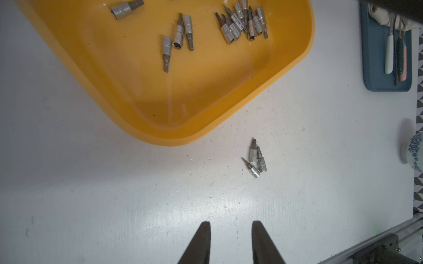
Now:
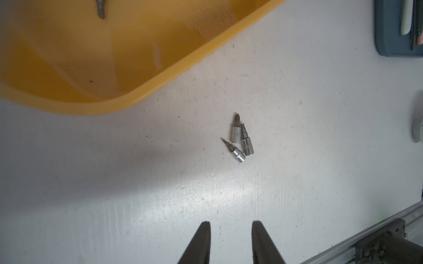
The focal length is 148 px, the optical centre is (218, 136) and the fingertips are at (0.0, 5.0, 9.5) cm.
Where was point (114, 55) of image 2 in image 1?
[172, 97]
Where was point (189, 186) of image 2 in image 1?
[215, 196]
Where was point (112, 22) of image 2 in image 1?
[171, 74]
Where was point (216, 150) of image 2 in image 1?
[237, 167]
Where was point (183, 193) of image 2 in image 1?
[211, 202]
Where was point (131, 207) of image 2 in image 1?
[172, 211]
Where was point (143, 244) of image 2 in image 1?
[178, 242]
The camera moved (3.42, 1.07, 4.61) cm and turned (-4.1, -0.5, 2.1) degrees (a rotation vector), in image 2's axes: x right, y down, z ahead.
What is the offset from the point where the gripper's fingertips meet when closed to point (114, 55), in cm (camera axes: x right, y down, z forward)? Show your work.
Same point in image 1: (172, 97)
Lens distortion: small
Without the rotation = (172, 97) rotated by (4.1, 0.5, -2.1) degrees = (171, 87)
Shift in x = 171 − 114 = 57 px
Pixels from centre = 171 − 218 = -47 px
Depth = (focal length × move right − pixels from centre × move ahead) ÷ shift = (148 × 3.42 − (-47) × 4.61) ÷ 57 = (506.16 − (-216.67)) ÷ 57 = 722.83 ÷ 57 = 12.7 cm
Right of the camera ≈ -9.0 cm
Down from the camera ≈ -6.6 cm
From the fingertips = (right, down, depth) − fingertips = (-9.0, -6.6, 12.7) − (0.0, 5.0, 9.5) = (-9.0, -11.6, 3.2) cm
If I closed now, would that point be between the fingertips? no
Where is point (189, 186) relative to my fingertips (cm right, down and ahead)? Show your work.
Same point in image 1: (215, 196)
Lens distortion: small
Without the rotation = (215, 196) rotated by (4.1, 0.5, -2.1) degrees = (218, 184)
Shift in x = 218 − 189 = 29 px
Pixels from centre = 218 − 218 = 0 px
Depth = (focal length × move right − pixels from centre × move ahead) ÷ shift = (148 × 3.42 − 0 × 4.61) ÷ 29 = (506.16 − 0) ÷ 29 = 506.16 ÷ 29 = 17.5 cm
Right of the camera ≈ -3.4 cm
Down from the camera ≈ 5.4 cm
From the fingertips = (right, down, depth) − fingertips = (-3.4, 5.4, 17.5) − (0.0, 5.0, 9.5) = (-3.4, 0.4, 8.0) cm
If I closed now, would that point be between the fingertips? no
